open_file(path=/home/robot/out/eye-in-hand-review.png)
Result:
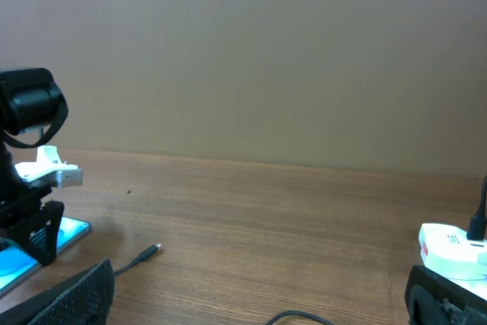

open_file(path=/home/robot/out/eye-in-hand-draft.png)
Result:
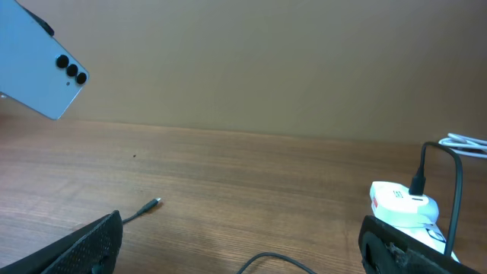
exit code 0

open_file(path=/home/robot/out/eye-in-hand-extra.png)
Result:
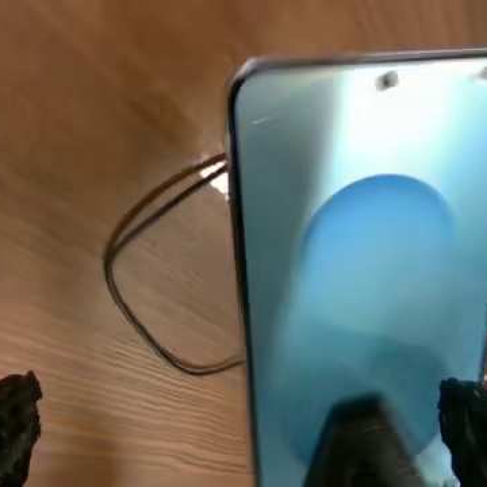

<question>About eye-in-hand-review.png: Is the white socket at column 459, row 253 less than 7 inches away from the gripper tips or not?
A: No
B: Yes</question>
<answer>A</answer>
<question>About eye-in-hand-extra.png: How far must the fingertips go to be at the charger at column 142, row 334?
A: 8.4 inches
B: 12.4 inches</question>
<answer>A</answer>
